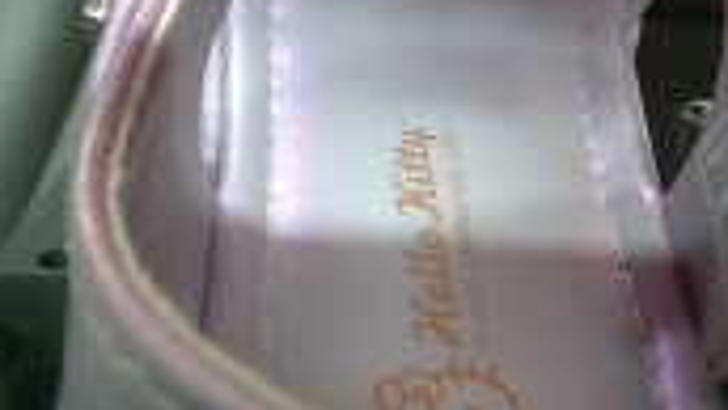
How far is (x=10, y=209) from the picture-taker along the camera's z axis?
130mm

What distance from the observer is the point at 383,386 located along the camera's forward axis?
0.278 feet

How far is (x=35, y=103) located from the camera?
13.9 centimetres

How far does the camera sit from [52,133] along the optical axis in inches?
5.42

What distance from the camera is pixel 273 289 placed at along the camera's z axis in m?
0.089
